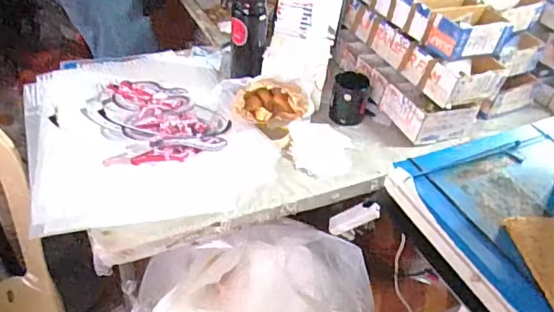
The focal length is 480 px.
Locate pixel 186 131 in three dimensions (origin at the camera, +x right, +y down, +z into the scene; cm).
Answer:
(-19.4, -5.3, 103.3)

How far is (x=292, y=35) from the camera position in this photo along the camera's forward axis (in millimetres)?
1164

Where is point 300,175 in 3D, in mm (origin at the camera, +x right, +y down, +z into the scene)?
(47, 38, 951)

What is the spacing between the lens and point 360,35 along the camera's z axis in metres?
1.23

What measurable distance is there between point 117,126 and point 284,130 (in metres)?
0.35

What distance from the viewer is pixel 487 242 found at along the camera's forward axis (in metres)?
0.62

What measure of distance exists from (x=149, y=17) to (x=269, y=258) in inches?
38.31

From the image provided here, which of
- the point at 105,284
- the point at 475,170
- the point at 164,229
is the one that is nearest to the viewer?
the point at 475,170

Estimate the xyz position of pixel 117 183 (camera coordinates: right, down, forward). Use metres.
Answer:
(-0.297, 0.052, 0.902)

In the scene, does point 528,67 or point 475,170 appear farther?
point 528,67

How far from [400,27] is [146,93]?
60.4 cm

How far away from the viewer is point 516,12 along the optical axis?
114.3 centimetres

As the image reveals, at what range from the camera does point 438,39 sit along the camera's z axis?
1002 mm

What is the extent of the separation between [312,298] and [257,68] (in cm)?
52.5

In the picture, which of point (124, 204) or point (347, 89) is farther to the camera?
point (347, 89)

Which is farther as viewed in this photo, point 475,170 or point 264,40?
point 264,40

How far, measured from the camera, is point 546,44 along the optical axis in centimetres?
117.8

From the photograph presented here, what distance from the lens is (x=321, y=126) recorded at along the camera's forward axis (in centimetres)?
107.0

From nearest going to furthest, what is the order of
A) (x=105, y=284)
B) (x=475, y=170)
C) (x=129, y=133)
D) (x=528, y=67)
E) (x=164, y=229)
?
(x=475, y=170)
(x=164, y=229)
(x=129, y=133)
(x=528, y=67)
(x=105, y=284)

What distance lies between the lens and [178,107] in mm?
1090

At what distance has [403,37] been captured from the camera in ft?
3.56

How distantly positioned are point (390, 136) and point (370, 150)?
76 mm

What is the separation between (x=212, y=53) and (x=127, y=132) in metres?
0.36
